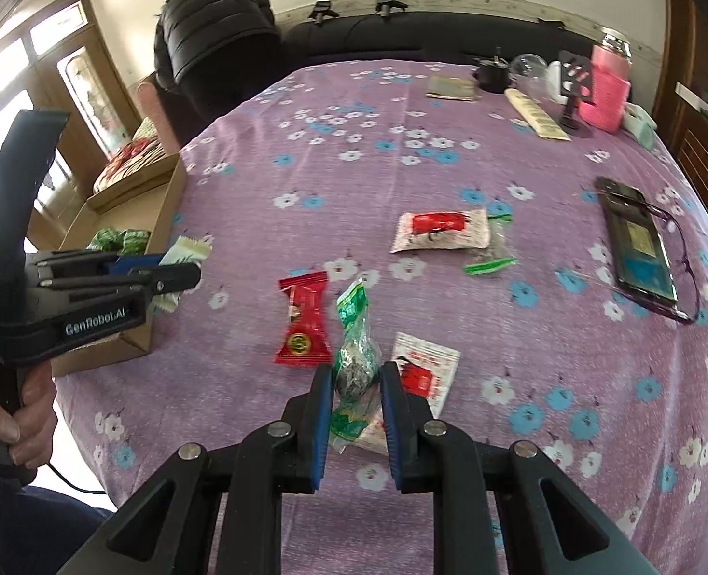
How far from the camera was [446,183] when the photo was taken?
0.855ft

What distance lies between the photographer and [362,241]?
9.21 inches

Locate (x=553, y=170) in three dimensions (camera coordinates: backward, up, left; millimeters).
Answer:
(-254, 131, -219)

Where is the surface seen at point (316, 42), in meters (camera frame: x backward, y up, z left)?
(-1.158, 1.294, 0.202)

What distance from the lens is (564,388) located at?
14.0 cm

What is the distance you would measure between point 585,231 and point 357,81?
1.629ft

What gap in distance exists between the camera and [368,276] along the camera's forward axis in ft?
0.701

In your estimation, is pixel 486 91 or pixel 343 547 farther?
pixel 486 91

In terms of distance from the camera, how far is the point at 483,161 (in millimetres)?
274

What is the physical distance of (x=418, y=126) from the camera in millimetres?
329

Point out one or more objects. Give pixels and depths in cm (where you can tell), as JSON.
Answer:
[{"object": "booklet", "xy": [449, 88], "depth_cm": 40.2}, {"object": "larger white-and-red packet", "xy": [442, 230], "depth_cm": 20.2}, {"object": "clear green-ended snack packet", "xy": [353, 353]}, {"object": "red packet", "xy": [305, 327], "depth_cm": 17.9}, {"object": "small clear green packet", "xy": [491, 256]}, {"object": "black jacket", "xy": [213, 30]}]

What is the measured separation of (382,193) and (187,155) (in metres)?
0.364

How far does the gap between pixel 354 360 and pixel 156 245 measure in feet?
0.824

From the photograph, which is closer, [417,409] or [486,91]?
[417,409]

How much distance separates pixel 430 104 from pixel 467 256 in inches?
11.75

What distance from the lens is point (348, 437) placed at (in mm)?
114

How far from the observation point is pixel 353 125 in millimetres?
354

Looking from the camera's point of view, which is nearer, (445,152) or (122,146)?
(445,152)
